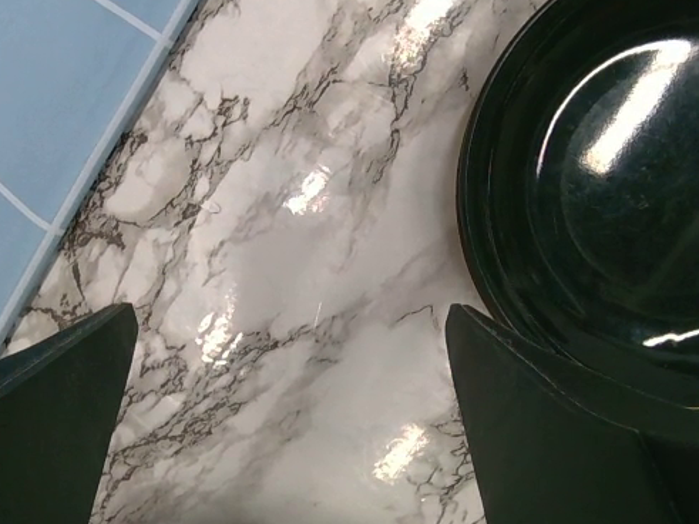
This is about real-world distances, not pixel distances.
The direct distance between the spot at column 265, row 331 and the spot at column 190, row 393 works out to 4.1 cm.
The direct distance between the spot at column 463, row 14 and the spot at column 644, row 302 works out to 11.9 cm.
Measured in 3D, the distance from the spot at column 130, row 251 to the spot at column 227, row 437 is 8.4 cm.
